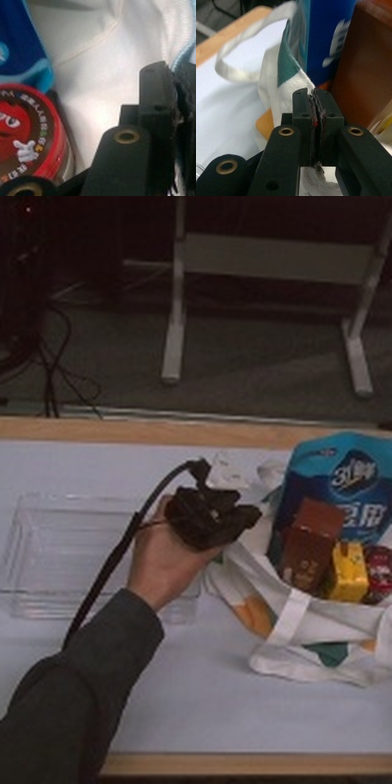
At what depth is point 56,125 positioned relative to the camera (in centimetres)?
16.7

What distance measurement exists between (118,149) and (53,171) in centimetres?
10.6

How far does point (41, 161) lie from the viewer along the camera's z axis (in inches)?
6.21

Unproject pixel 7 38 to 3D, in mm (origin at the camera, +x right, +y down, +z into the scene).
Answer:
(-44, -30, 159)

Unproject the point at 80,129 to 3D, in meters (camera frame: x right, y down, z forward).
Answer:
(-0.010, 0.019, 0.191)

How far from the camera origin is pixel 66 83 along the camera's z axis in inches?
7.65

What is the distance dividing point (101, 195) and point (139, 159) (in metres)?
0.012

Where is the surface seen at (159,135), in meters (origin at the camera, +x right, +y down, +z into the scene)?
(0.016, 0.009, 0.077)

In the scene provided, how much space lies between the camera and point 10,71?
17.7cm

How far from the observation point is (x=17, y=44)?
0.539 ft

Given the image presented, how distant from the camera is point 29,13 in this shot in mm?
150

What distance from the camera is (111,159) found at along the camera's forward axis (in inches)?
2.51

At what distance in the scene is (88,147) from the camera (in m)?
0.188

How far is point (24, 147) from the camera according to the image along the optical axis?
16.0cm

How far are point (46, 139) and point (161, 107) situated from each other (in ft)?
0.315
